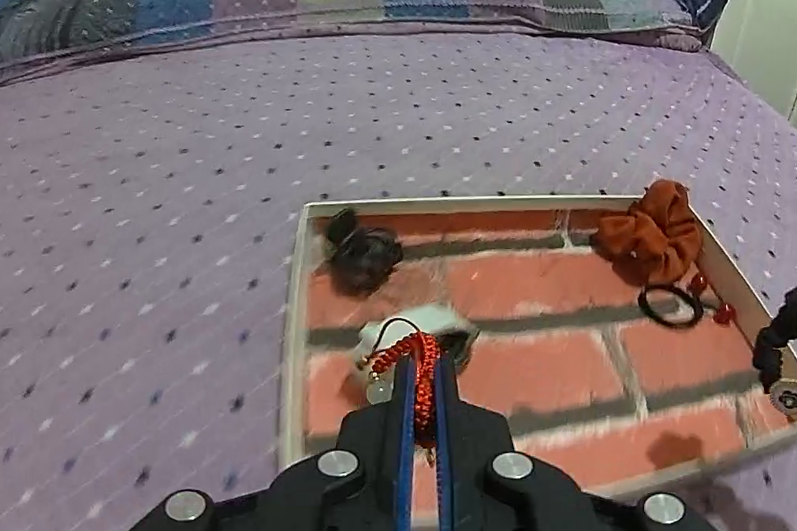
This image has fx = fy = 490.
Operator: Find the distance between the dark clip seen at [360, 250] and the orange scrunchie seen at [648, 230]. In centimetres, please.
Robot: 21.1 cm.
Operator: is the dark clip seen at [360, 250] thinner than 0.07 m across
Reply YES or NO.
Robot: YES.
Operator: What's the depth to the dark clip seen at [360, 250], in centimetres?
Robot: 32.4 cm.
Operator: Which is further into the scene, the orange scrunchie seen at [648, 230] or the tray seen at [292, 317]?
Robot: The orange scrunchie.
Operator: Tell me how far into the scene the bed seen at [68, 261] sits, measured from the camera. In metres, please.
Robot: 0.335 m.
